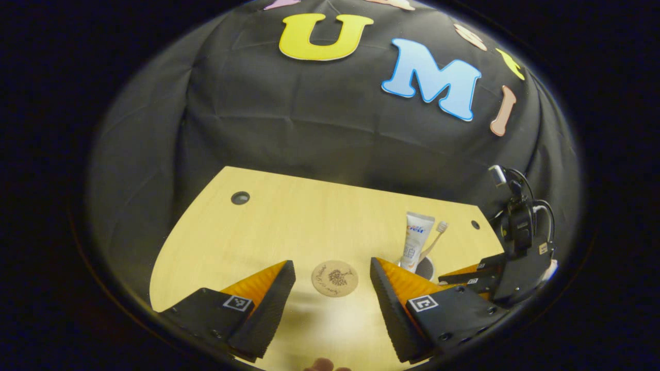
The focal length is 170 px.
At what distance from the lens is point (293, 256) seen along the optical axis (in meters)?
0.34

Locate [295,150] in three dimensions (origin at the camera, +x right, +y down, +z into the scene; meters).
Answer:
(-0.145, -0.176, 0.660)

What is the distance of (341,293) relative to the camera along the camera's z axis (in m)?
0.29

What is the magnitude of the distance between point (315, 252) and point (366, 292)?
168 millimetres

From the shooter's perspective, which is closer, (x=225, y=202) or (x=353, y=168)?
(x=225, y=202)

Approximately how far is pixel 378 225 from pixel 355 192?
0.17 metres

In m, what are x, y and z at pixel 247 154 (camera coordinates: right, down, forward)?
(-0.378, -0.167, 0.664)

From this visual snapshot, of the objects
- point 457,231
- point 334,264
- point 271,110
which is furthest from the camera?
point 271,110

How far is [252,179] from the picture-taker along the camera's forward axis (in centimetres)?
53.3

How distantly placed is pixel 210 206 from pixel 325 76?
0.66m

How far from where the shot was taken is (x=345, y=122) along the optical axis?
0.59m

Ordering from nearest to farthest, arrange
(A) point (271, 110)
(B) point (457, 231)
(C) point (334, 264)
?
1. (C) point (334, 264)
2. (B) point (457, 231)
3. (A) point (271, 110)

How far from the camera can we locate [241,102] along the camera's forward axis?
53.5cm

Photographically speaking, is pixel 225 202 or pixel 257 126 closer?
pixel 225 202

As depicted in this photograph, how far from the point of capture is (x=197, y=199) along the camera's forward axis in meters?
0.40

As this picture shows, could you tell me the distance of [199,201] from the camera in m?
0.39

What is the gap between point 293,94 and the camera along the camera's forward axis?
537 millimetres

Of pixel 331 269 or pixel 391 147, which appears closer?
pixel 331 269

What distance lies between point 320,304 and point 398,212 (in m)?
0.42

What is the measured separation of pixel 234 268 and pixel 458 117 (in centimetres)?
95.6

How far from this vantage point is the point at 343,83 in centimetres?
51.1

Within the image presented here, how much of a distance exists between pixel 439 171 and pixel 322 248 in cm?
65.1

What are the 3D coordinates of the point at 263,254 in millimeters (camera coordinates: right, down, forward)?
(-154, 178, 327)
